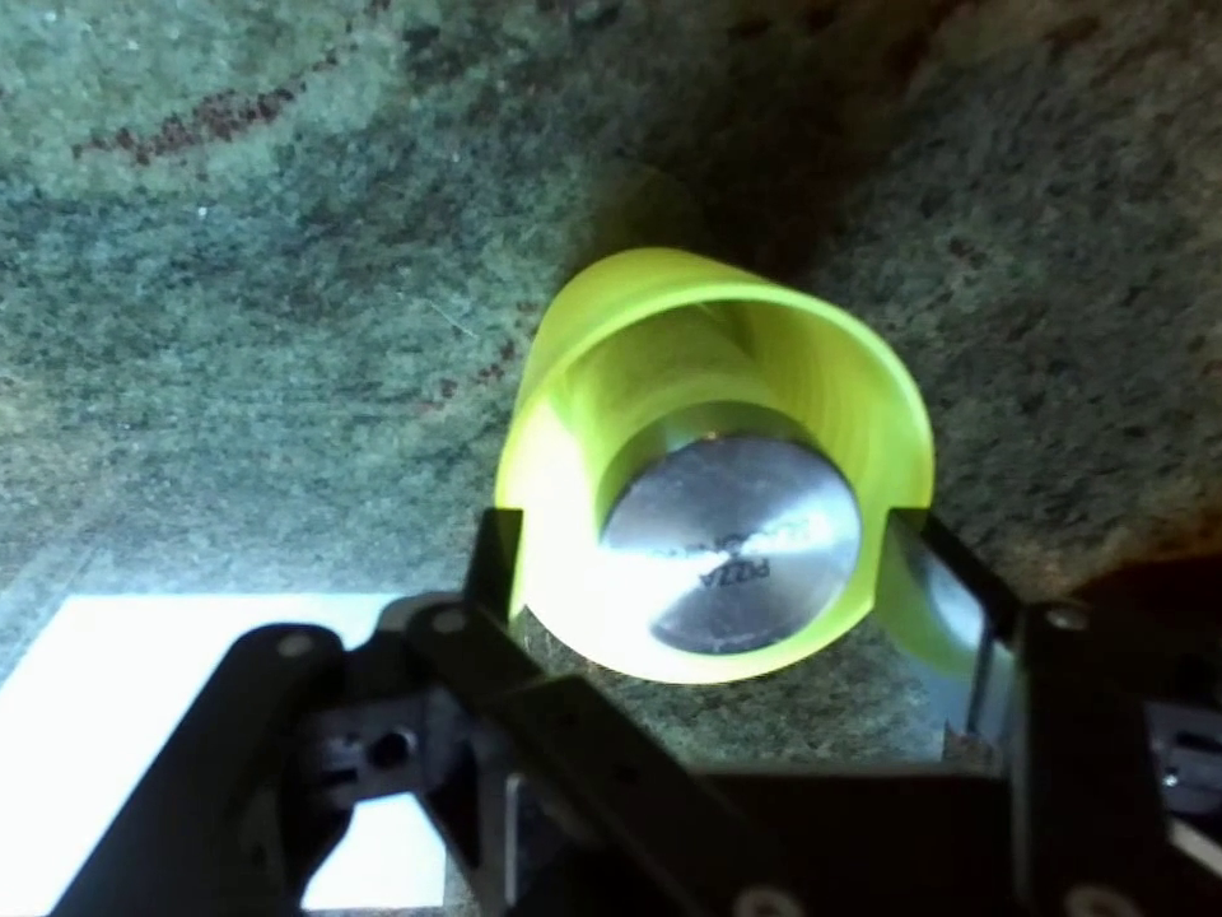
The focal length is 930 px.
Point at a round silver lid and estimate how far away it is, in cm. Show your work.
Location: (735, 520)
Endpoints: (601, 544), (859, 544)
Size in pixels = 859 - 601 = 258 px
Actual size ≈ 4.3 cm
Depth = focal length × actual size / size in pixels = 930 × 4.3 / 258 = 15.5 cm
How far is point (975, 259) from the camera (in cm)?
23.2
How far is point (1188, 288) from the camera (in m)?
0.238
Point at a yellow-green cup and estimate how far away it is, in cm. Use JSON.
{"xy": [679, 339], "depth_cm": 18.7}
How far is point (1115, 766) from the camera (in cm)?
8.7
